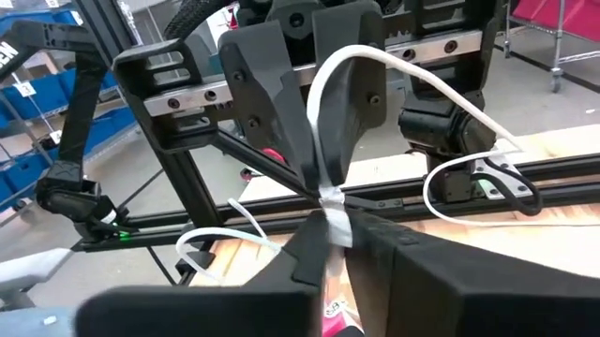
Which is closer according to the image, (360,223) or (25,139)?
(360,223)

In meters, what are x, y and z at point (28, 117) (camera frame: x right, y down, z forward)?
(-2.505, -0.487, 2.780)

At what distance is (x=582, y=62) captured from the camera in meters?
2.429

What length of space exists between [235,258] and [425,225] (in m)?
0.263

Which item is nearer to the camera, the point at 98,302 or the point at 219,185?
the point at 98,302

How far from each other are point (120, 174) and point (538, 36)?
4.646 metres

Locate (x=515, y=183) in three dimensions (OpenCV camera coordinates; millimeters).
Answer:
(260, 17, 365)

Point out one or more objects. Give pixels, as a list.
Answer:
- cable (335, 214)

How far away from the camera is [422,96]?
0.335 meters

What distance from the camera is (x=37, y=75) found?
116.55 inches

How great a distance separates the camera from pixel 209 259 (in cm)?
44.5

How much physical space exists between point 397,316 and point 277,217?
41.1 centimetres

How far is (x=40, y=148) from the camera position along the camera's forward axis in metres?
2.841

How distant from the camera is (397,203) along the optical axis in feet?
1.309

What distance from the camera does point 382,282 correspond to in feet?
0.222

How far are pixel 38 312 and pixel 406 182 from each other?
69.4cm

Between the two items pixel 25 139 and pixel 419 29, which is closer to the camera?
pixel 419 29

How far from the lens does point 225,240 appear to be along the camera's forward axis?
0.482 metres
